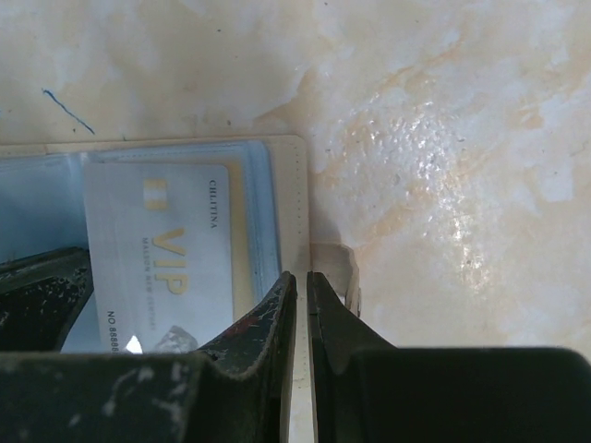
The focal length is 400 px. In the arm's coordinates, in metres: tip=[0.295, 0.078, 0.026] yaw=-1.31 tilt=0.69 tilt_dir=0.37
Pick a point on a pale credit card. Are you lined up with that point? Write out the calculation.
Pale credit card: at (156, 205)
Spot straight below the gripper: (304, 272)
Error right in the image ≈ -0.054 m
Error up in the image ≈ 0.027 m
Image right, in the arm's axes = (cos(yaw), sin(yaw)) = (cos(-1.31), sin(-1.31)) = (0.258, -0.966)
Image up, in the arm's axes = (-sin(yaw), cos(yaw)) = (0.966, 0.258)
Move = error right · image right + error up · image up = -0.054 · (0.258, -0.966) + 0.027 · (0.966, 0.258) = (0.012, 0.059) m
New position = tip + move = (0.295, 0.078) + (0.012, 0.059) = (0.307, 0.137) m
Distance to move = √(0.012² + 0.059²) = 0.060 m
Lined up (within 0.02 m)? 0.060 ≥ 0.02, so no
